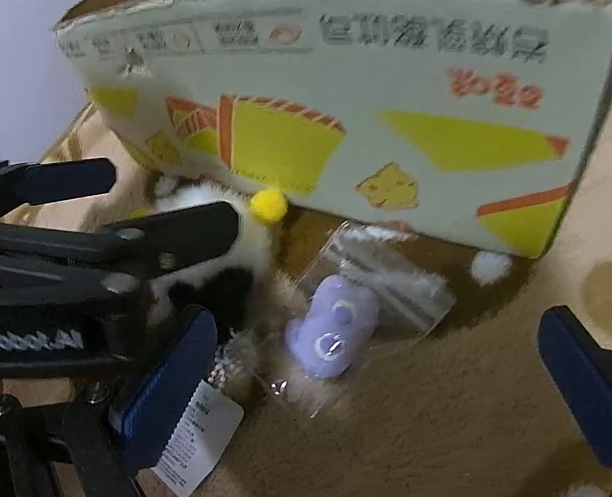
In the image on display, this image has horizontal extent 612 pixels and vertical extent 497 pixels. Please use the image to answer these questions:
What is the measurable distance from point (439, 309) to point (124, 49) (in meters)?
0.163

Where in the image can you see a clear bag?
(331, 328)

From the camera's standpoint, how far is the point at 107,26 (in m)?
0.121

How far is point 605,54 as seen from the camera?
5.7 cm

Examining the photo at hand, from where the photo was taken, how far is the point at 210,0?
0.092m

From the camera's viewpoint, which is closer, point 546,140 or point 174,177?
point 546,140

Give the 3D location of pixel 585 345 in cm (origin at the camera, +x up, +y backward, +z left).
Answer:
(-2.6, -7.5, -6.6)

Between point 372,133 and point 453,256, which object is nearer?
point 372,133

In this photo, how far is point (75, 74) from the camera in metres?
0.169

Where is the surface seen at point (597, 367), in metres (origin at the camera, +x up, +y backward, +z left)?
(-0.030, -0.067, -0.064)

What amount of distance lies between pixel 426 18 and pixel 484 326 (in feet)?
0.364

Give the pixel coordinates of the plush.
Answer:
(252, 233)

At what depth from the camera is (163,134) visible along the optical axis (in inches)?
7.13

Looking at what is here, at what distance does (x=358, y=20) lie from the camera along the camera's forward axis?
80 millimetres

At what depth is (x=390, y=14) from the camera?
7.5cm

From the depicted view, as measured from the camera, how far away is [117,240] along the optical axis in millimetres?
92

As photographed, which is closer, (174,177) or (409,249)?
(409,249)

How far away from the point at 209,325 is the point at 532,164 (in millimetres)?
104

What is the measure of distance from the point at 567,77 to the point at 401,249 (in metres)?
0.102
